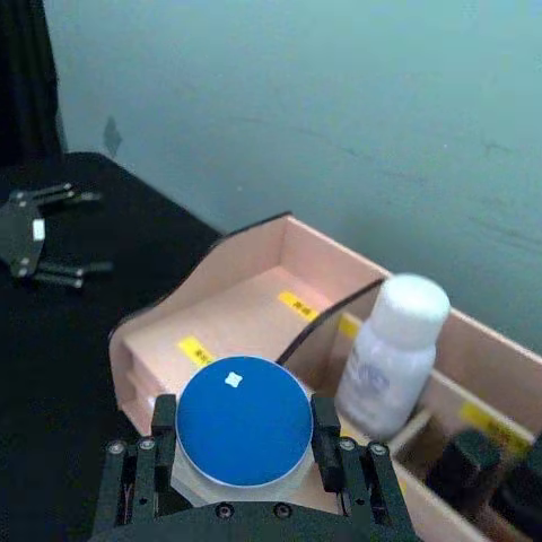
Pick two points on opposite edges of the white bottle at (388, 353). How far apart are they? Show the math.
Real size ≈ 4.2 cm
Endpoints: (357, 338), (429, 372)
Size in the image = √((429 − 357)² + (372 − 338)²) = 80 px
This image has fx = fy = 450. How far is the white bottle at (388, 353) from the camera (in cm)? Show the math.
Depth = focal length × real size / size in the image = 450 × 4.2 / 80 = 23.6 cm
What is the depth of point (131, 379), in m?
0.359
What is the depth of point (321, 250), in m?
0.381
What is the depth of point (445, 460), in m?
0.244
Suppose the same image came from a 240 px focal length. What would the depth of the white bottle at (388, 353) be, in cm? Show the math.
Depth = focal length × real size / size in the image = 240 × 4.2 / 80 = 12.6 cm
